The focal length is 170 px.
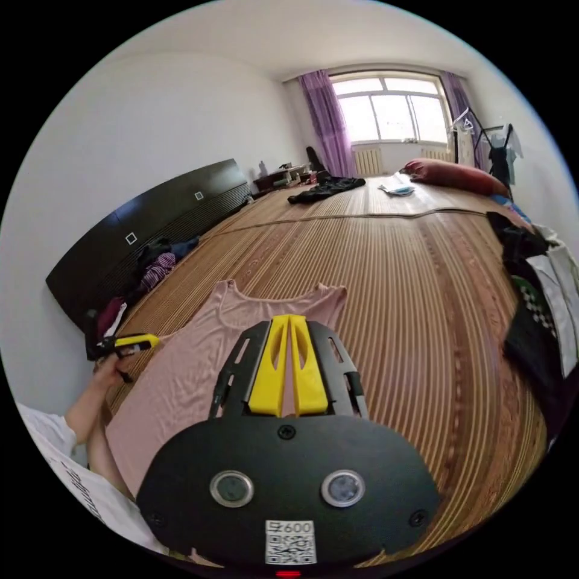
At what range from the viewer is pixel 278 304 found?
16.48 inches

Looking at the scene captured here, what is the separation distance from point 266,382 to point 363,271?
0.408 meters

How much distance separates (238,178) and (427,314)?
2.432m

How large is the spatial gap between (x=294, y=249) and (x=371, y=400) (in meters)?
0.507

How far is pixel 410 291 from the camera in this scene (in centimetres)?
31.8

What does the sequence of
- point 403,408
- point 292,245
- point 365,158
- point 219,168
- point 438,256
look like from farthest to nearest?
point 365,158
point 219,168
point 292,245
point 438,256
point 403,408

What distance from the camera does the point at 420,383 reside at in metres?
0.197

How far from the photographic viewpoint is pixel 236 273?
599 mm

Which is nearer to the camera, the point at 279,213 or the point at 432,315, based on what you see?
the point at 432,315

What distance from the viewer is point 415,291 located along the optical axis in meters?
0.314

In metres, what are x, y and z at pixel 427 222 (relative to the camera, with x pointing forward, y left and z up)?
(0.450, -0.502, 0.272)

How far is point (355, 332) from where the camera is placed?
30.2 centimetres

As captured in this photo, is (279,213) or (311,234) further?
(279,213)

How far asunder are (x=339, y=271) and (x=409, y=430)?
0.379 m

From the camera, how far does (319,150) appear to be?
126.65 inches

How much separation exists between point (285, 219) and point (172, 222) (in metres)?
1.195

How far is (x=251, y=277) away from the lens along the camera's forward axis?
54.6 centimetres

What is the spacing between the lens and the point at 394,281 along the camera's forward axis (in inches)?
13.79

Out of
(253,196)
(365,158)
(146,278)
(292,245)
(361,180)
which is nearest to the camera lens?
(292,245)

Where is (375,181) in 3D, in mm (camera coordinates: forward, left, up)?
(1086, -713, 948)

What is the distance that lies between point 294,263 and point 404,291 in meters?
0.326

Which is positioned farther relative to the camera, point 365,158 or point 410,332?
point 365,158

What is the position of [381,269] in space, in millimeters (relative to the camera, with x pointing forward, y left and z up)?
(390, -238, 72)
